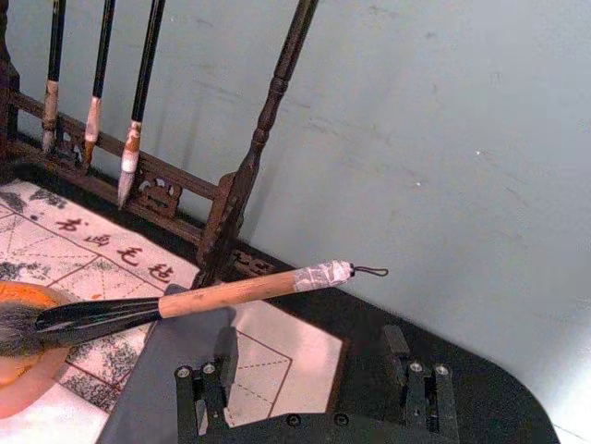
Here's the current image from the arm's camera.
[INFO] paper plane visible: No
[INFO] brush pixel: (232, 292)
